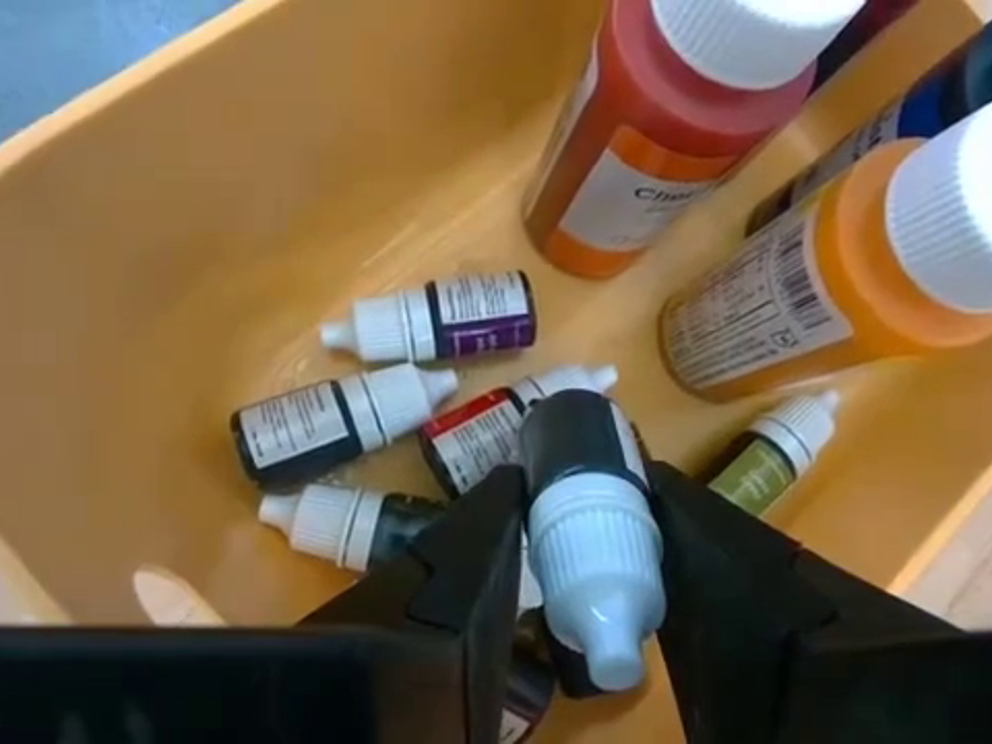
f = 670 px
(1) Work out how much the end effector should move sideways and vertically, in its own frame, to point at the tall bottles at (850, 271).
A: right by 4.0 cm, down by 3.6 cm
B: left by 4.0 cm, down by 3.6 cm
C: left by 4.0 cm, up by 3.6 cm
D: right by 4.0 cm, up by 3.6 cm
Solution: D
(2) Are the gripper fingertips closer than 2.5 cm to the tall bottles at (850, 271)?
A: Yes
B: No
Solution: B
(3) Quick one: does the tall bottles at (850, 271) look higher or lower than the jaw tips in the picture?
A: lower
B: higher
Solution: B
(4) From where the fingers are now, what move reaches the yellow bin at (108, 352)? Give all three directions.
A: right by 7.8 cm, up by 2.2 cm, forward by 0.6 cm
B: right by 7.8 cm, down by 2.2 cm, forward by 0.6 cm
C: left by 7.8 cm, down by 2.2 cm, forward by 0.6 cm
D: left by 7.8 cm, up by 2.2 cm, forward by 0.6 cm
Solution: D
